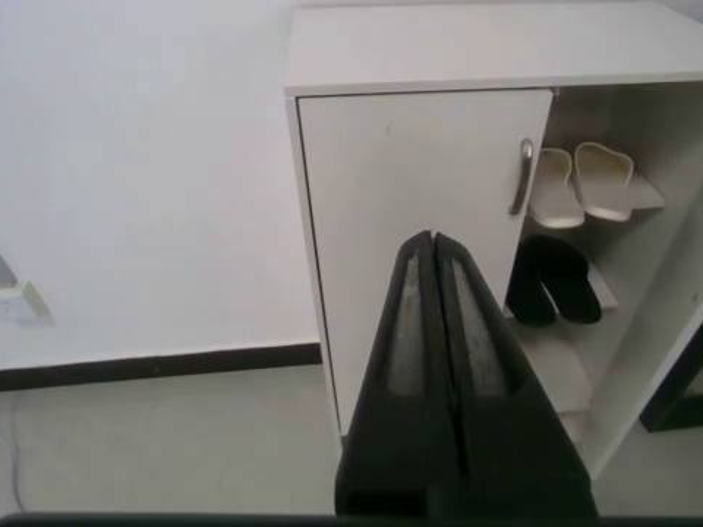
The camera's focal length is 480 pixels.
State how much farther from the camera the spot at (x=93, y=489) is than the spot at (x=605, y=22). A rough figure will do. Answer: 43 cm
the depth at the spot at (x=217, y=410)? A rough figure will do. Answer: 113 cm
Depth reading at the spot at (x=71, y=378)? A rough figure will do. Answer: 118 cm
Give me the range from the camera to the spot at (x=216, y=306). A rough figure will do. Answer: 107 cm
